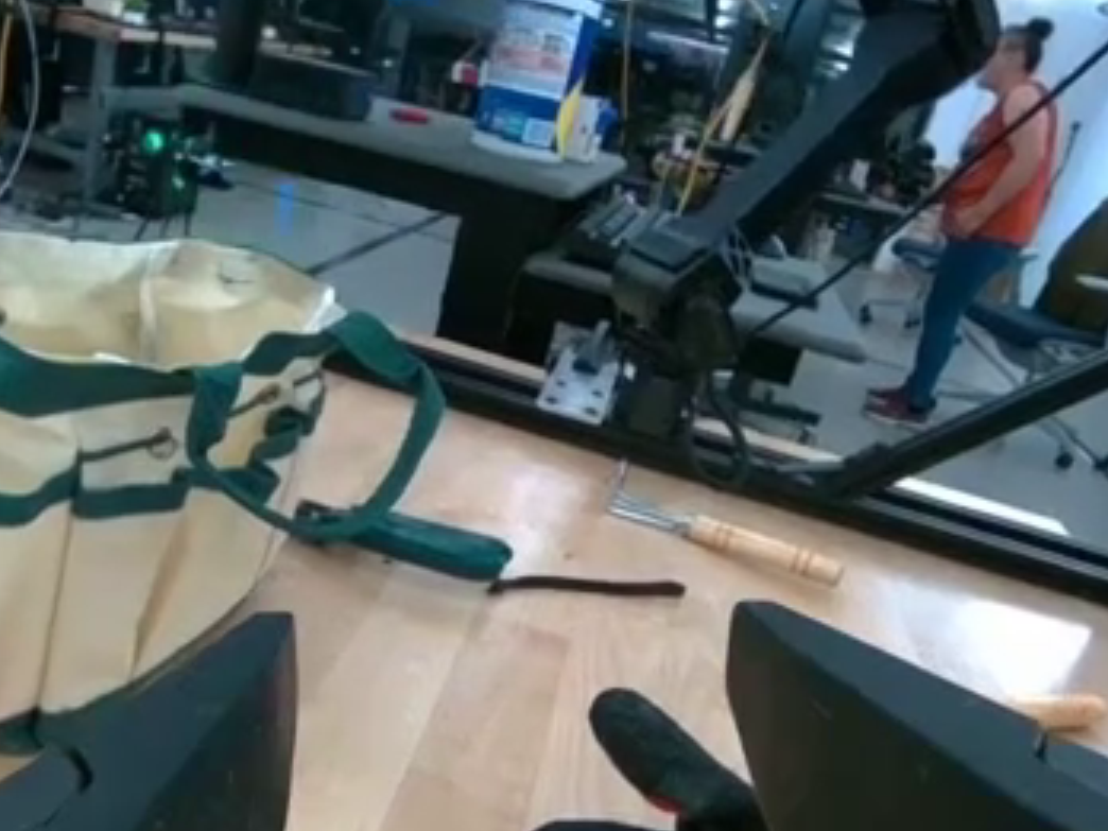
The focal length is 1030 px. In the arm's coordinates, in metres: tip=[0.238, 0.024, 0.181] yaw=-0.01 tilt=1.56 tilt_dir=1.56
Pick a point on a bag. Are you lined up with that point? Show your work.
Bag: at (65, 409)
Where the gripper would land, going straight down: below the picture
Offset right in the picture: about -0.101 m
Offset up in the picture: about 0.189 m
Picture right, in the arm's axes = (cos(yaw), sin(yaw)) = (cos(-0.01), sin(-0.01)) = (1.000, -0.010)
Picture up, in the arm's axes = (-sin(yaw), cos(yaw)) = (0.010, 1.000)
Move = offset right * picture right + offset up * picture up = -0.101 * (1.000, -0.010) + 0.189 * (0.010, 1.000) = (-0.099, 0.190) m
New position = tip + move = (0.238, 0.024) + (-0.099, 0.190) = (0.139, 0.214) m
Distance to move = sqrt((-0.099)^2 + 0.190^2) = 0.214 m
Lined up (within 0.02 m)? 0.214 >= 0.02, so no
